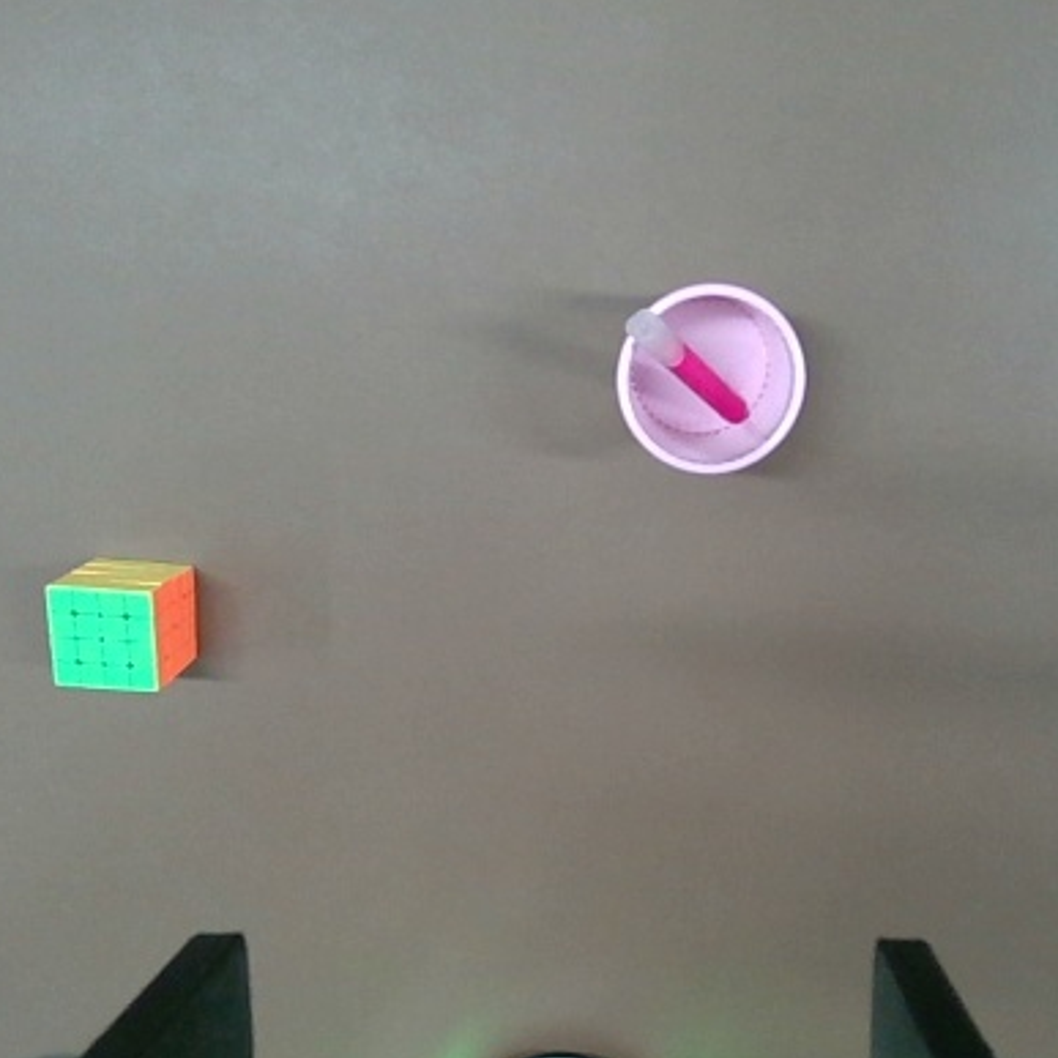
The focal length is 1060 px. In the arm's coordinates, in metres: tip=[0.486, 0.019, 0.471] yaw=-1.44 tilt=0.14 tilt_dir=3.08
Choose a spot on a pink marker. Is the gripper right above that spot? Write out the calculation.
Pink marker: at (649, 326)
Going straight down, the gripper lands at: (629, 533)
Error right in the picture ≈ 0.014 m
Error up in the picture ≈ 0.114 m
Picture right, in the arm's axes = (cos(yaw), sin(yaw)) = (cos(-1.44), sin(-1.44)) = (0.130, -0.991)
Picture up, in the arm's axes = (-sin(yaw), cos(yaw)) = (0.991, 0.130)
Move = error right · picture right + error up · picture up = 0.014 · (0.130, -0.991) + 0.114 · (0.991, 0.130) = (0.115, 0.001) m
Target = tip + move = (0.486, 0.019) + (0.115, 0.001) = (0.601, 0.020) m
Distance to move = √(0.115² + 0.001²) = 0.115 m
Lined up (within 0.02 m)? 0.115 ≥ 0.02, so no
